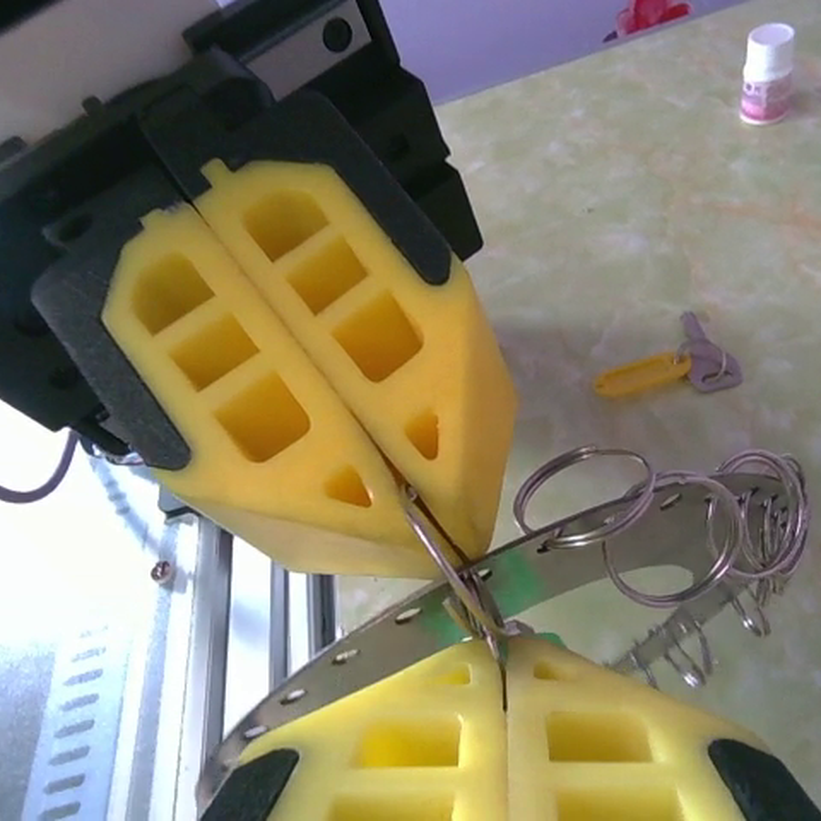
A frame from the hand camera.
Input: What's the spacing between the jaw tips and the yellow-headed key @ (x=645, y=372)? Report lengths in centimeters. Round it.
Output: 25
